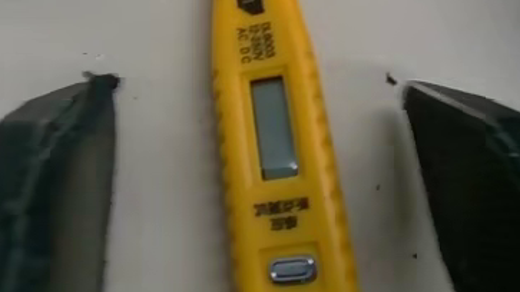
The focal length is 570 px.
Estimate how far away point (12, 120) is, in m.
0.077
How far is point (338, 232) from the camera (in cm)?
8.8
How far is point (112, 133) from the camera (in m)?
0.097
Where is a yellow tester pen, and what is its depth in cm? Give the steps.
Location: (270, 149)
Endpoints: (219, 117), (324, 104)
Apparent size = sqrt((324 - 219)**2 + (117 - 104)**2) = 106 px
True size ~ 1.8 cm
Distance = focal length * true size / apparent size = 570 * 1.8 / 106 = 9.7 cm
